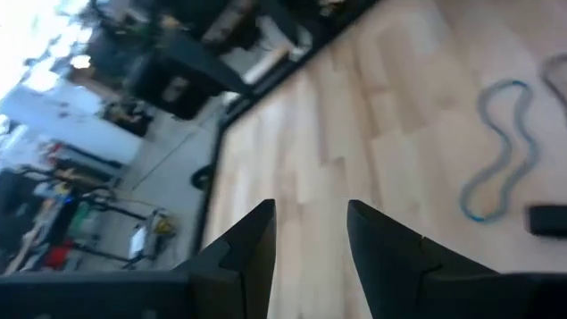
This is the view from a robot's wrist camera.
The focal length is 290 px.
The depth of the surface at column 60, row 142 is 449 cm.
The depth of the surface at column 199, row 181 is 71 cm.
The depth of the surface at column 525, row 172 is 23 cm.
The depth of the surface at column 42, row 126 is 437 cm.
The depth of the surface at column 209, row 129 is 350 cm.
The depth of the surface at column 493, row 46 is 30 cm.
